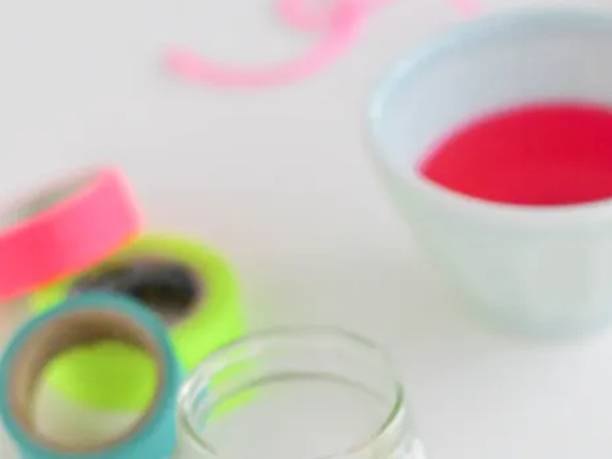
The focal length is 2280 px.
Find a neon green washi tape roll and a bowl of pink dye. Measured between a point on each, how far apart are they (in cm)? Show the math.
Neon green washi tape roll: pixel (170, 297), depth ≈ 64.8 cm
Bowl of pink dye: pixel (555, 158), depth ≈ 65.2 cm
Offset in the image plane ≈ 11.7 cm
Depth offset = 65.2 - 64.8 = 0.4 cm
Total distance = sqrt(offset in the image plane^2 + depth offset^2) = sqrt(11.7^2 + 0.4^2) = 11.7 cm
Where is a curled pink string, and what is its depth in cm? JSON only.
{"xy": [319, 19], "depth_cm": 77.8}
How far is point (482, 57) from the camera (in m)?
0.65
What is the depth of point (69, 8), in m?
0.79
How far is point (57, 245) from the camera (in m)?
0.63
